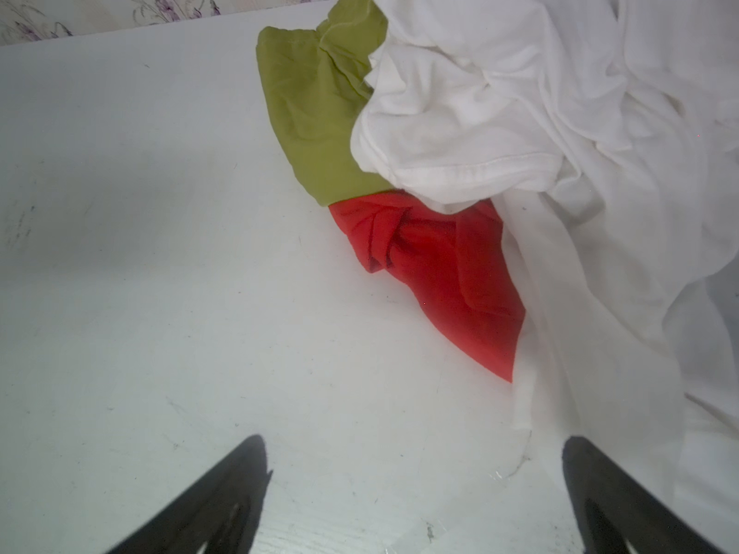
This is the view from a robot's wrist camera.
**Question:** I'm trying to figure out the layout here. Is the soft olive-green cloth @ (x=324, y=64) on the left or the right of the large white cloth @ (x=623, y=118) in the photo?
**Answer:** left

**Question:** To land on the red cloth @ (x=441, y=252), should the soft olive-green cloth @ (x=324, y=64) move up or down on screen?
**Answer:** down

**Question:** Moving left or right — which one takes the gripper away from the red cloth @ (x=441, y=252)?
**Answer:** left

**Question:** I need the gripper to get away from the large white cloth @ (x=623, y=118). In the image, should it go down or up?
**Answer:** down

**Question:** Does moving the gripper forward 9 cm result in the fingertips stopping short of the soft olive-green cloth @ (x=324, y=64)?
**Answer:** yes

